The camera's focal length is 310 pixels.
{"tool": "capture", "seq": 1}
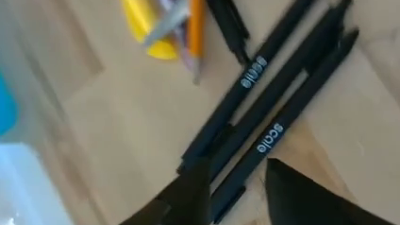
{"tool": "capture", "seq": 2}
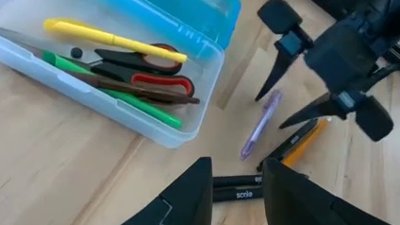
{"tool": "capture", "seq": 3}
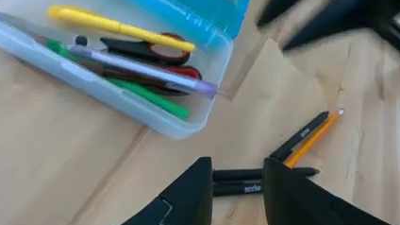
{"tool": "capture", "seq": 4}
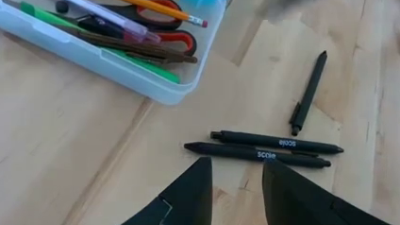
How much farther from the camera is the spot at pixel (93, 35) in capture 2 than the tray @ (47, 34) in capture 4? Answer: 72mm.
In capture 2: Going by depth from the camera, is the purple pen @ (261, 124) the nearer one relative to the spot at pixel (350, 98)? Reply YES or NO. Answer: NO.
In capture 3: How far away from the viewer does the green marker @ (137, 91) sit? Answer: About 275mm.
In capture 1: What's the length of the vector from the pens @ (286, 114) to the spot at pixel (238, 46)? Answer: About 43mm.
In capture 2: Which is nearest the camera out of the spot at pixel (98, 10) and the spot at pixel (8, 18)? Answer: The spot at pixel (8, 18).
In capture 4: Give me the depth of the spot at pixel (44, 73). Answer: About 243mm.
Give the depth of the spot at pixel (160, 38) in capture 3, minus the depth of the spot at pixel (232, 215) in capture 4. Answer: 59mm.
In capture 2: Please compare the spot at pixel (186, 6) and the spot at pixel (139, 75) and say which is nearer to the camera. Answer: The spot at pixel (139, 75).
